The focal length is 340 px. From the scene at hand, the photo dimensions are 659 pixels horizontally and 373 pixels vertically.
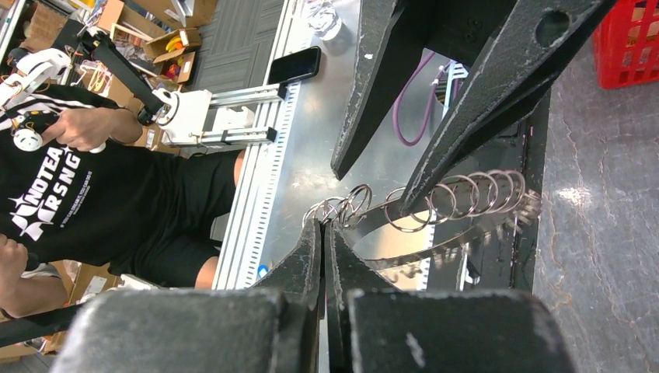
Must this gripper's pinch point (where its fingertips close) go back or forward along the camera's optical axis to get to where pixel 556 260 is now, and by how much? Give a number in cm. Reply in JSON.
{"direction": "forward", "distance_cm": 29.2}

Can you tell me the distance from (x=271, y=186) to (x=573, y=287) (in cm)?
56.2

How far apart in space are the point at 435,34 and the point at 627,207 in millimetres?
429

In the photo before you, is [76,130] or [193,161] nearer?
[76,130]

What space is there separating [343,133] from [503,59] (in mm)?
62

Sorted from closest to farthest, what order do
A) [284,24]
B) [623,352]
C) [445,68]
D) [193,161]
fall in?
[623,352] → [445,68] → [284,24] → [193,161]

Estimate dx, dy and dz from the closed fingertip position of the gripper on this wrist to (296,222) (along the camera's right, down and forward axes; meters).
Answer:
(-0.063, 0.055, 0.540)

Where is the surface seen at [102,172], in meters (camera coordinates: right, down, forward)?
(-0.603, -0.040, 0.889)

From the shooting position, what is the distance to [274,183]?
74.5 cm

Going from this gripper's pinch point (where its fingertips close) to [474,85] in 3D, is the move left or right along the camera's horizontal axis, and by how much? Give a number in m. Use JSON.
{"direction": "right", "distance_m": 0.050}

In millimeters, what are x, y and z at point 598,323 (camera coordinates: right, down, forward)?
(330, 166, 404)

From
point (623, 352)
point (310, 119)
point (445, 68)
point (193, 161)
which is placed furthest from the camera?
point (193, 161)

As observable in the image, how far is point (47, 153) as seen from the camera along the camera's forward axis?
2.688ft

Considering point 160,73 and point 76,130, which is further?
point 160,73

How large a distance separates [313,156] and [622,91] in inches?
19.92

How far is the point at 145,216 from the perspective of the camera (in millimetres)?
946

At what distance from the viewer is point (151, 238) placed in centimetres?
96.2

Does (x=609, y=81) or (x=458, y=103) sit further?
(x=609, y=81)

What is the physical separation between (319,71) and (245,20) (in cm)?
197.1

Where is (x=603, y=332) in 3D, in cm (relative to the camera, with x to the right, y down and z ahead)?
(33.1, 17.5, 39.9)

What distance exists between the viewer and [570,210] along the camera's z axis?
0.447m

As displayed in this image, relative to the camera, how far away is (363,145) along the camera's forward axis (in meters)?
0.148

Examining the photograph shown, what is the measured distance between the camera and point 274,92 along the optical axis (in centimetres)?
78.9

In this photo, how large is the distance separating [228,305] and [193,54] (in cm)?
290.4

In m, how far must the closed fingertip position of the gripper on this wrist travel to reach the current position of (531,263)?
0.431

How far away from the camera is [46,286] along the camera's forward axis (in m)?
0.764

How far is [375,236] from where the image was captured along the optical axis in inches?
23.13
